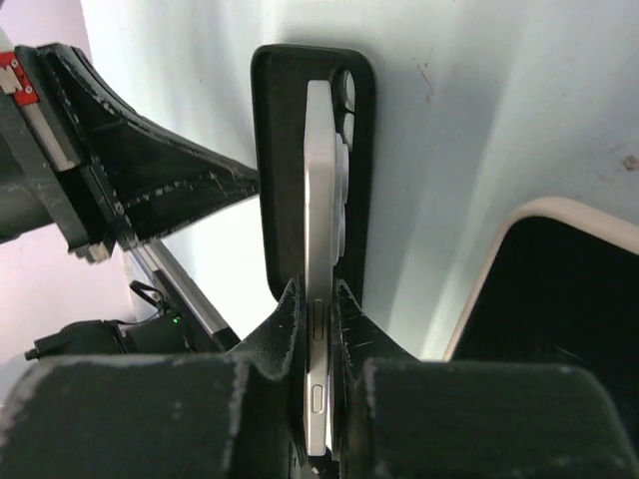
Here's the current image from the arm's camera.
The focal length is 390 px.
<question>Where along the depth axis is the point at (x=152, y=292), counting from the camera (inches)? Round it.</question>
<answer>21 in</answer>
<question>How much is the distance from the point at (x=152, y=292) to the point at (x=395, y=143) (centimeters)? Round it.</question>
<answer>46 cm</answer>
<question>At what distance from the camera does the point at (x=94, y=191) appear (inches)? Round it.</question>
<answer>7 in</answer>
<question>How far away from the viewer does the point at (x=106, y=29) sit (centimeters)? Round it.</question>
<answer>42 cm</answer>
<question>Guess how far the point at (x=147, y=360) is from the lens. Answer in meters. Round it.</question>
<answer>0.03 m</answer>
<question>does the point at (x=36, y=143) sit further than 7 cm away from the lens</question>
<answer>yes</answer>
